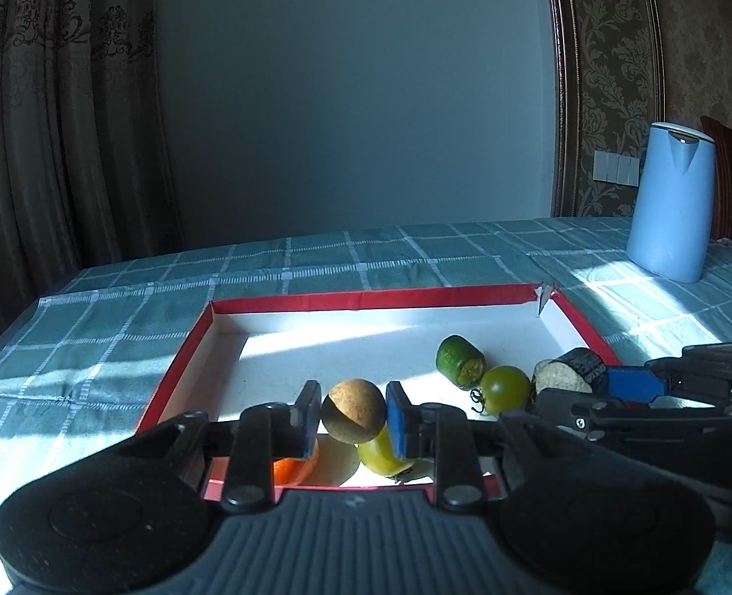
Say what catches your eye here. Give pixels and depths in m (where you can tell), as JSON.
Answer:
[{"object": "green tomato", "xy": [504, 394], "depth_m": 0.219}, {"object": "blue kettle", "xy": [671, 203]}, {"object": "teal checked tablecloth", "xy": [117, 322], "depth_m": 0.351}, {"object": "red tray", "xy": [365, 299], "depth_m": 0.325}, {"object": "round tan fruit", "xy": [354, 416], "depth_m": 0.137}, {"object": "yellow-green tomato", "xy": [377, 451], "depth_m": 0.182}]

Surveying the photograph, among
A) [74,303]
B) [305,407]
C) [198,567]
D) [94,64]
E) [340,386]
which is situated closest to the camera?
[198,567]

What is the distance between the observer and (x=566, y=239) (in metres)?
0.559

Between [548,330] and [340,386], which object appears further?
[548,330]

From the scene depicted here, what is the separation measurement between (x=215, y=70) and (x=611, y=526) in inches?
50.12

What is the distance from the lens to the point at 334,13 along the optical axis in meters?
0.846

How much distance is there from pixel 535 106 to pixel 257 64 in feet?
2.753

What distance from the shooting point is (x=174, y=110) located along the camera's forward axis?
99.2 cm

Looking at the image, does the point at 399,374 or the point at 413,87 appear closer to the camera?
the point at 399,374

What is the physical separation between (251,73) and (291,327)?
978mm

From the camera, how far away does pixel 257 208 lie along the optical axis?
1.135 meters

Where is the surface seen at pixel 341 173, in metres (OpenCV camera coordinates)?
(-0.073, -0.372, 1.068)

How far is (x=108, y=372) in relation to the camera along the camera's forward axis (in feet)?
0.886

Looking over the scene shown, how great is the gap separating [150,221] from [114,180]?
0.200m

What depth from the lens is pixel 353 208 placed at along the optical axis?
111.6cm

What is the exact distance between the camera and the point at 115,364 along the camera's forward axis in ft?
0.930

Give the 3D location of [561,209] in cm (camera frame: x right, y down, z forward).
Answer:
(56.3, -25.3, 94.2)

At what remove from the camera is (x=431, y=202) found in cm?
108.5
